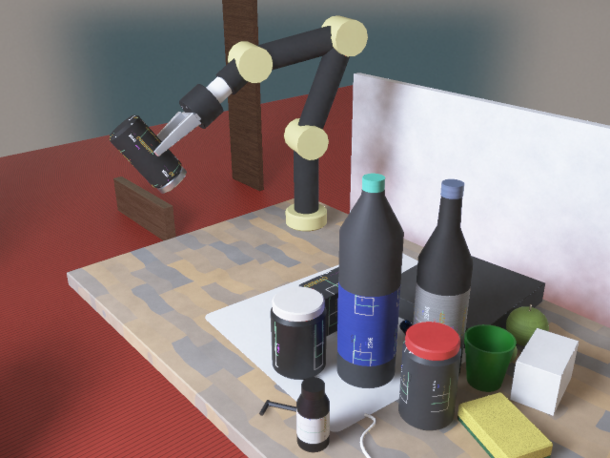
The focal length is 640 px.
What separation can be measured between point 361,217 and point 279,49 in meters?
0.576

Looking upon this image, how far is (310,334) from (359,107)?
33.72 inches

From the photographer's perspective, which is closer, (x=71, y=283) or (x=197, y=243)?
(x=71, y=283)

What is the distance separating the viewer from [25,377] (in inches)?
96.56

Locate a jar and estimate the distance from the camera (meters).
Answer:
[144,156], 1.217 meters

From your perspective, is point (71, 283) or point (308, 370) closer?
point (308, 370)

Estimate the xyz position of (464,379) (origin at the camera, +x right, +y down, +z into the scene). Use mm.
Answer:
(237, 223, 948)

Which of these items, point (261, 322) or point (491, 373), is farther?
point (261, 322)

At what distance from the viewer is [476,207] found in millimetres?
1430

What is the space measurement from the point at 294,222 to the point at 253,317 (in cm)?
35.9

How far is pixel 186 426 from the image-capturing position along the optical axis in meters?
2.202

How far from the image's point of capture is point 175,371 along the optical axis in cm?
96.9

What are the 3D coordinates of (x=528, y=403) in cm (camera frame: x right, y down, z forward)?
(31.2, 24.3, 89.0)

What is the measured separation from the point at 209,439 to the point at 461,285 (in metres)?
1.520

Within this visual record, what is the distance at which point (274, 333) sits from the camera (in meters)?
0.931

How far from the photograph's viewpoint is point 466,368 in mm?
935

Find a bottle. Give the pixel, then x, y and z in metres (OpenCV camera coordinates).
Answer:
(369, 288), at (0.087, 0.080, 0.859)

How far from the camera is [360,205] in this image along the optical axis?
0.842 meters

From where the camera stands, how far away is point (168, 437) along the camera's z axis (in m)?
2.157
